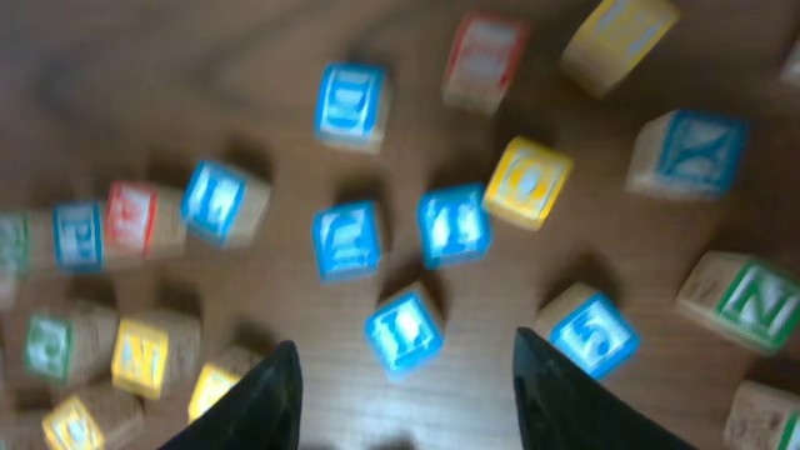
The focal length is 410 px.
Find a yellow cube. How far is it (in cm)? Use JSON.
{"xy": [531, 173], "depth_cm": 18.5}
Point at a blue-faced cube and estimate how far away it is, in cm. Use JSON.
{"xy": [451, 214], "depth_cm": 19.1}
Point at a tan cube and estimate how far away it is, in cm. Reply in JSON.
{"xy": [738, 295], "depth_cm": 17.3}
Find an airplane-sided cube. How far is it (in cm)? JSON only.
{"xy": [581, 324], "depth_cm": 18.3}
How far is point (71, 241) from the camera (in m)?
0.22
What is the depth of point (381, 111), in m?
0.20
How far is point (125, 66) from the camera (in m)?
0.25
